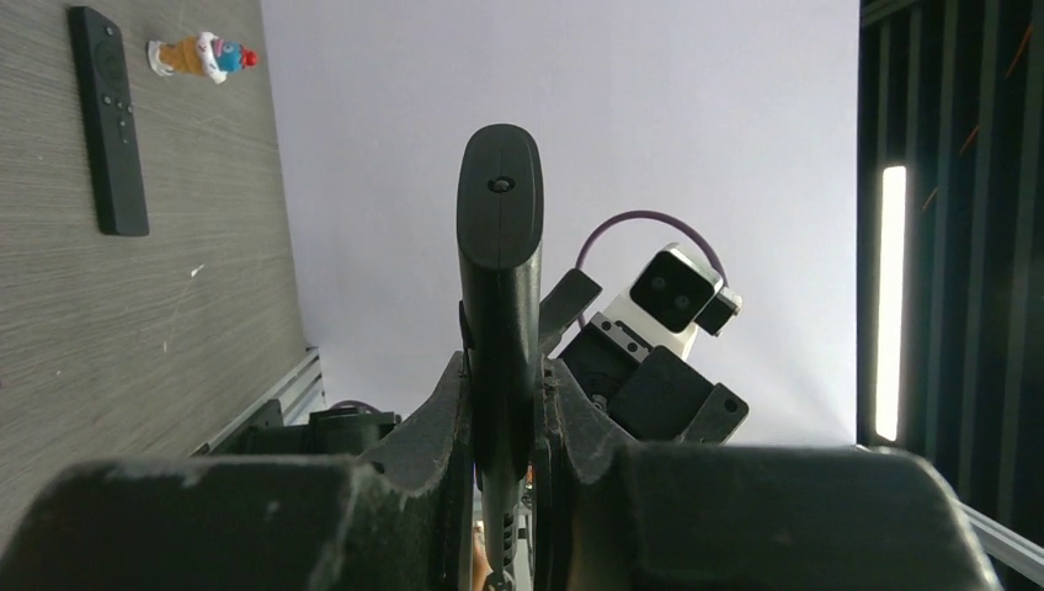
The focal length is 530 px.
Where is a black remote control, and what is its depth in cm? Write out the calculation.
Location: (96, 36)
Opposite edges: (83, 125), (135, 117)
Size in pixels = √((135 - 83)² + (125 - 117)²) = 53 px
Physical size ≈ 3.5 cm
Distance = focal length × physical size / size in pixels = 530 × 3.5 / 53 = 35.0 cm
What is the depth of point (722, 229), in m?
0.88
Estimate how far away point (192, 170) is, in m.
0.49
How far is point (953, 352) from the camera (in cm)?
214.1
